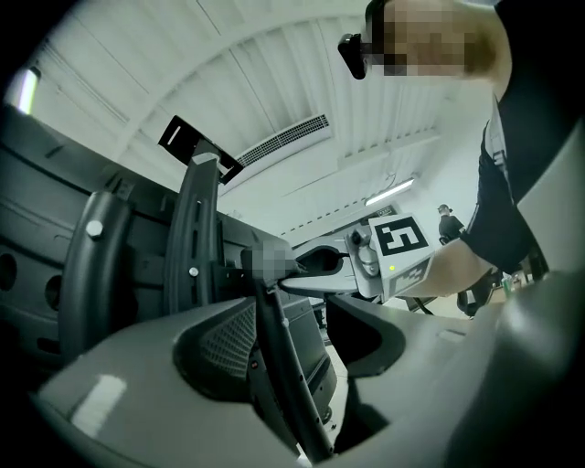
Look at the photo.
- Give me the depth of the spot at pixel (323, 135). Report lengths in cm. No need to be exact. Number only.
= 120
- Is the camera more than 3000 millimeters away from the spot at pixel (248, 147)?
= nope
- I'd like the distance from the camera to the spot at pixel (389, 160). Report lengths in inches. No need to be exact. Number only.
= 83
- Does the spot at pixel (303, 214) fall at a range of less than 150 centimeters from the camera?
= nope
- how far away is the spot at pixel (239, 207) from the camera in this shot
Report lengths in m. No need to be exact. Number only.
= 1.79
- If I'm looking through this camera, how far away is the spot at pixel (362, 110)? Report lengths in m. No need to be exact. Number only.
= 1.23
